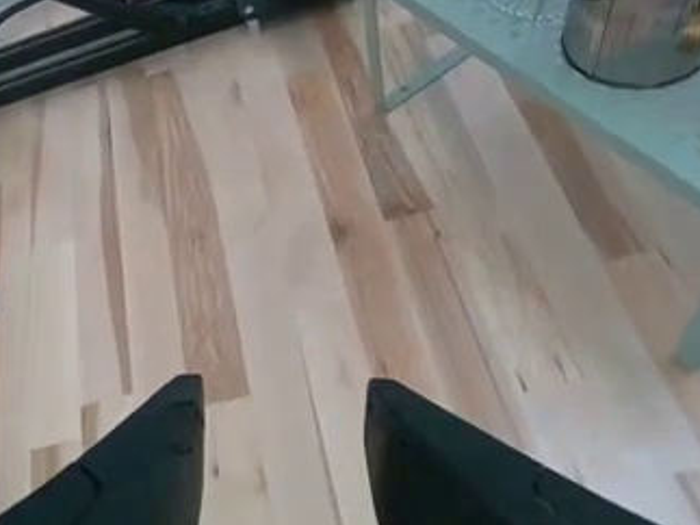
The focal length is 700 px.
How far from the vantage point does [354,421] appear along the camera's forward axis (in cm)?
48.8

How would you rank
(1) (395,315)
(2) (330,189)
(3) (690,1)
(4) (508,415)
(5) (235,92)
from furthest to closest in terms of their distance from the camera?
(5) (235,92) > (2) (330,189) > (1) (395,315) > (4) (508,415) > (3) (690,1)

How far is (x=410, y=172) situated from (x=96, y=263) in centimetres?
27.9

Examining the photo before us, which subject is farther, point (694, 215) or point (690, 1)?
point (694, 215)

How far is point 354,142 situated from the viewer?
24.60 inches

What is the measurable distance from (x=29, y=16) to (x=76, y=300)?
16.27 inches

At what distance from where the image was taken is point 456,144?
610 mm

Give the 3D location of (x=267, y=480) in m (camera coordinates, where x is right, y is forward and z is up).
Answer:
(-0.056, 0.471, -0.148)

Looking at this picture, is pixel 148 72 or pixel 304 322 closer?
pixel 304 322

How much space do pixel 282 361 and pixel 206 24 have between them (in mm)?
396

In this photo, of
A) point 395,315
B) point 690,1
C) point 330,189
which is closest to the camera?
point 690,1

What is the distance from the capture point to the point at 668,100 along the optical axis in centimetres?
40.8

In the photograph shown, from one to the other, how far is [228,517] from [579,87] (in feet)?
1.114

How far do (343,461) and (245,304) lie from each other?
0.480ft

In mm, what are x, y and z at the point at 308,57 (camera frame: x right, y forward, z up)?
(-42, 692, 198)

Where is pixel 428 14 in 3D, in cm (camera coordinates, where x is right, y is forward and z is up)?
(4.8, 47.7, 16.1)

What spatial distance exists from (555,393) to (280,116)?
0.342 meters

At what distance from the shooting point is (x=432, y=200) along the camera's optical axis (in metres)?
0.581

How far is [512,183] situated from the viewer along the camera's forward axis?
58.1 cm

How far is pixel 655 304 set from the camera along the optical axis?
512 millimetres

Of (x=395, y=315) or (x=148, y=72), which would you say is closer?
(x=395, y=315)

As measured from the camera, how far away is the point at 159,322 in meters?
0.549

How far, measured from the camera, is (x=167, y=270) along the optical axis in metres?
0.575
